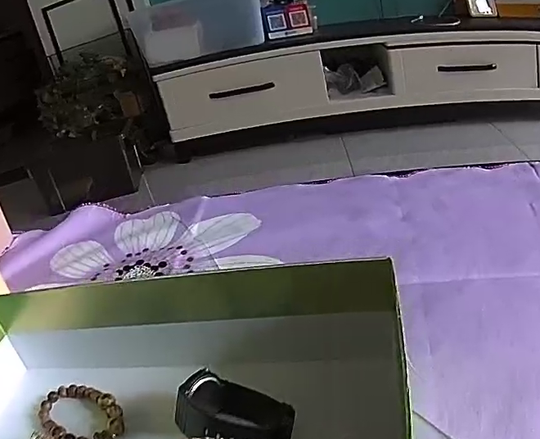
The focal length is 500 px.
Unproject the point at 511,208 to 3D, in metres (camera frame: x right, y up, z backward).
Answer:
(0.223, 0.020, -0.430)

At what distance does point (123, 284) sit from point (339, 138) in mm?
1678

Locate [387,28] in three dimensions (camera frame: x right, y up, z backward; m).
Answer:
(0.443, 0.724, -1.758)

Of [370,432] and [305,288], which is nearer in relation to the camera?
[370,432]

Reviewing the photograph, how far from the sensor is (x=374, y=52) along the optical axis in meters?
1.81

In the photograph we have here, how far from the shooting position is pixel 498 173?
1.618 feet

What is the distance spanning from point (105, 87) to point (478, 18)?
4.904ft

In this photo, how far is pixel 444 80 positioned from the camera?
5.745 feet

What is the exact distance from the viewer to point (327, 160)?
172.4 centimetres

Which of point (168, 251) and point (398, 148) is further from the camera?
point (398, 148)

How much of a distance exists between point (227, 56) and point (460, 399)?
5.427ft

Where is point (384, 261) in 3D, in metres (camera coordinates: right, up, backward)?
(0.061, -0.021, -0.262)

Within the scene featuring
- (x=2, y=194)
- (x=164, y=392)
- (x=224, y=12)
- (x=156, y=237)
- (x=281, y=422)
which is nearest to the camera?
(x=281, y=422)

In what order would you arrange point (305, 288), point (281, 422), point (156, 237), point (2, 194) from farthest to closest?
1. point (2, 194)
2. point (156, 237)
3. point (305, 288)
4. point (281, 422)

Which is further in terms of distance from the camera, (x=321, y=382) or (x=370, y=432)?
(x=321, y=382)

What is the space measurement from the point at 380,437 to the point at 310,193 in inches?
12.11

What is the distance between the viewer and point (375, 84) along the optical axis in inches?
72.17

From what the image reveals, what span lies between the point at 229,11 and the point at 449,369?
5.368ft

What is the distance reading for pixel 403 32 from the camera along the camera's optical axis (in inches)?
66.54

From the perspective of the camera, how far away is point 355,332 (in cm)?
28.4

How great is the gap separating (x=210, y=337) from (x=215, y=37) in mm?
1634

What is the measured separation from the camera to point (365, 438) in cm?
24.2

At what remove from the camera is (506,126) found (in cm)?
178.9
